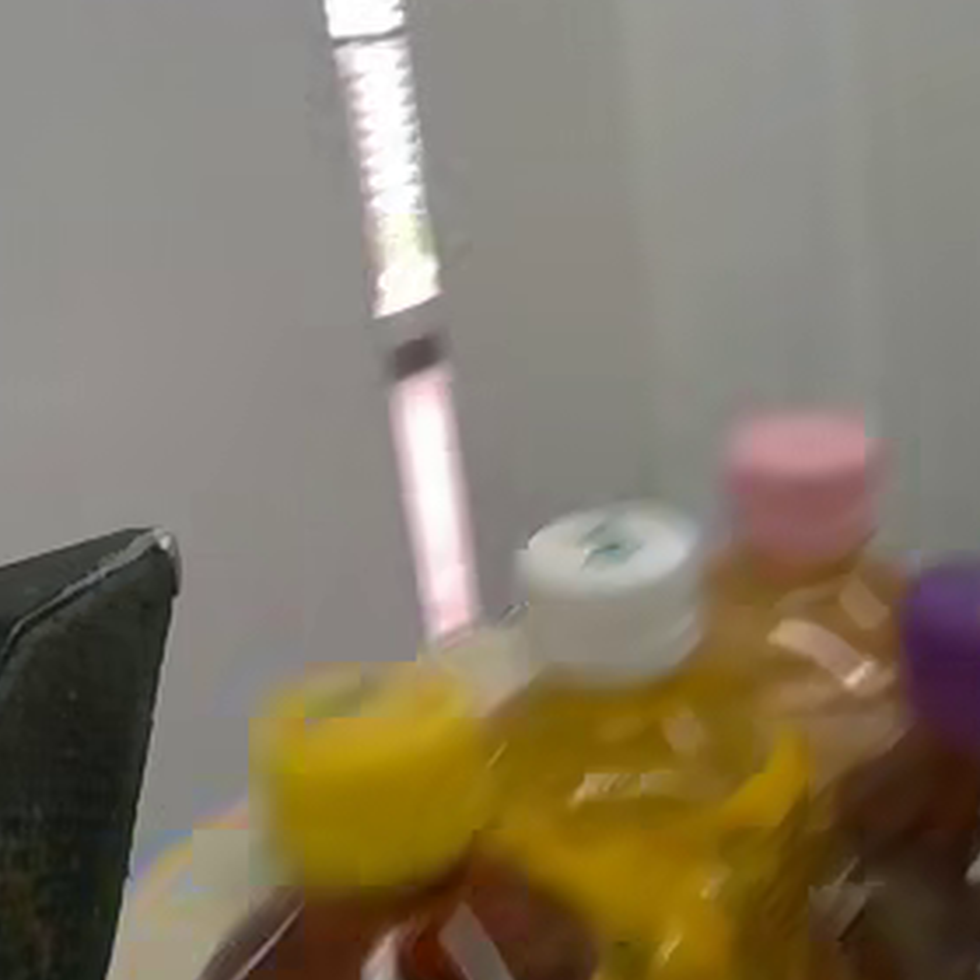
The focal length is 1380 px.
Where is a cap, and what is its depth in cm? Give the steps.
Pixel: (369, 750)
Edge pixels: (260, 777), (488, 777)
Apparent span = 488 − 260 = 228 px
Real span ≈ 2.9 cm
Distance from the camera = focal length × real span ÷ apparent span = 1380 × 2.9 ÷ 228 = 17.6 cm
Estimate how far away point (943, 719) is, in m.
0.190
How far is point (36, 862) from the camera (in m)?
0.073
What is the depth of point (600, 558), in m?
0.227
